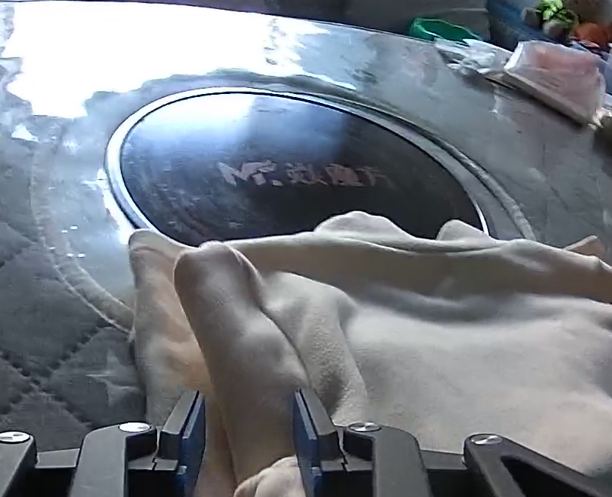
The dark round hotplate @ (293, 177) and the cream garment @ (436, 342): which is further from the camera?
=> The dark round hotplate is more distant.
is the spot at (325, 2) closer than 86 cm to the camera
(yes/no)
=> no
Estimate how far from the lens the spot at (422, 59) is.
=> I'd say 62.1 cm.
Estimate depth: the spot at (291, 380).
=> The camera is 15.5 cm from the spot at (291, 380).
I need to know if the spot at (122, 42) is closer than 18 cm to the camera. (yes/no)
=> no
